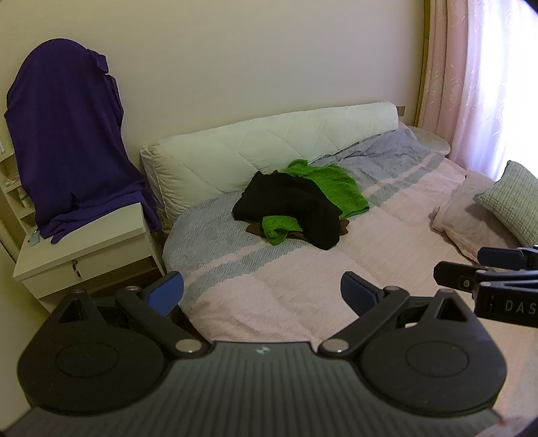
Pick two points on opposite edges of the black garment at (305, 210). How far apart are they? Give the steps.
Real size ≈ 36.7 cm
Opposite edges: (244, 190), (339, 222)
Size in pixels = √((339 - 244)² + (222 - 190)²) = 100 px
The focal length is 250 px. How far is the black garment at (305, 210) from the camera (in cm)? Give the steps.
Distance = focal length · real size / size in pixels = 250 · 36.7 / 100 = 91.8 cm
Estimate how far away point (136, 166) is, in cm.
87.5
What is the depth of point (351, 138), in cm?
122.7
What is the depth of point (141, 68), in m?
0.681
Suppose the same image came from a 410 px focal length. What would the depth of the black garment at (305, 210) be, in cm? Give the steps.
Distance = focal length · real size / size in pixels = 410 · 36.7 / 100 = 150.5 cm
